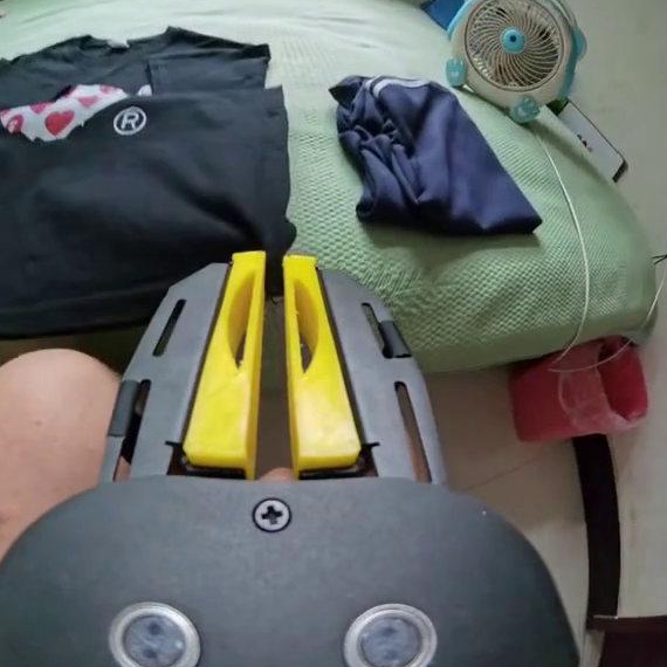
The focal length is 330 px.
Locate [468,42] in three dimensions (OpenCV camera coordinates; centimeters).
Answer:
(32.4, -59.4, 49.3)

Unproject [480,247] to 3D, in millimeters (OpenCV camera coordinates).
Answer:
(179, -96, 366)

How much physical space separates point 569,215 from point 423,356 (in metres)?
0.388

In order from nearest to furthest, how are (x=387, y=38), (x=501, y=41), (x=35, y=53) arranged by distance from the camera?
(x=35, y=53) → (x=501, y=41) → (x=387, y=38)

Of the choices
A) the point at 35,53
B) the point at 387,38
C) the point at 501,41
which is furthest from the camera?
the point at 387,38

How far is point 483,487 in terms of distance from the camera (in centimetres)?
79.9

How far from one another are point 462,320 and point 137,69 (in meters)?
0.586

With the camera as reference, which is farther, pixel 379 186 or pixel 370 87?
pixel 370 87

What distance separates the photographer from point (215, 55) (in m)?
0.379

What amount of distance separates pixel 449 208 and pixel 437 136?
0.144 meters

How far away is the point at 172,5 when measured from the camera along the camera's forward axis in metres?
0.495

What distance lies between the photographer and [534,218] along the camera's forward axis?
38.0 centimetres

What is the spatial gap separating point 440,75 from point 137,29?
687mm

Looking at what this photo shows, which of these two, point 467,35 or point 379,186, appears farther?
point 467,35

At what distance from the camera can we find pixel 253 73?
1.202 ft

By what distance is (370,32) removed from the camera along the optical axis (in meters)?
0.625

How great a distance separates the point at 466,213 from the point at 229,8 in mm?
826

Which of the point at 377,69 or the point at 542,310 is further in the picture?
the point at 377,69

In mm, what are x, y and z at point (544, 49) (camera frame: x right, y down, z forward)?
(471, -537, 430)

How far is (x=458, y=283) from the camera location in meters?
0.347

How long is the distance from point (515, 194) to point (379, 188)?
23.5 cm

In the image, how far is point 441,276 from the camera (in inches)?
13.35

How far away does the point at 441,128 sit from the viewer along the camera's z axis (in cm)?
39.4
